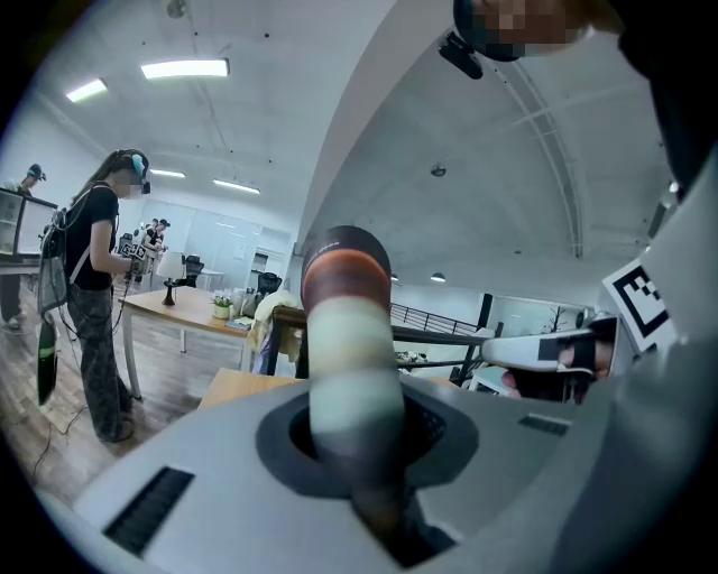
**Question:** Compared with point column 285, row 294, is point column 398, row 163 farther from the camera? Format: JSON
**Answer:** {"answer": true}

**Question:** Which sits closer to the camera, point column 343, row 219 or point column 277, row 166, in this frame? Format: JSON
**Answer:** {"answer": "point column 277, row 166"}

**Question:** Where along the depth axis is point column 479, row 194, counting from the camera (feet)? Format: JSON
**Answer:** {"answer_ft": 8.2}

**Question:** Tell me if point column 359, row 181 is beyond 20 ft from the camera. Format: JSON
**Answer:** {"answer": false}

